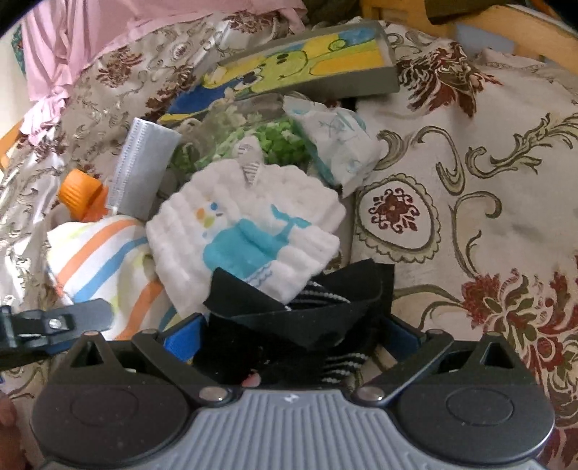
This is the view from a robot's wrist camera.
[request] How far does the tissue pack at x=336, y=145 lie from the point of view of this shot? I need it in cm. No need to be exact.
[reply] Roughly 19 cm.
[request] farther from camera: the white whale-print cloth at x=246, y=231 than the surface at x=374, y=307?
[reply] yes
[request] Is the separation between the surface at x=511, y=293 and the camera under 6.1 cm?
[reply] no
[request] Would you say the surface at x=395, y=212 lies more than 10 cm from where the camera is?
[reply] yes
[request] How far back from the lens is the surface at x=170, y=305? I need it in cm. No need to be exact.
[reply] Maybe 18 cm.
[request] How far from the camera would you say the surface at x=231, y=34 is? I need it in cm. No need to be exact.
[reply] Estimated at 47 cm.
[request] Tell me the distance between the camera and the surface at x=515, y=249. I need it in cm. No need to be exact.
[reply] Maybe 15 cm.
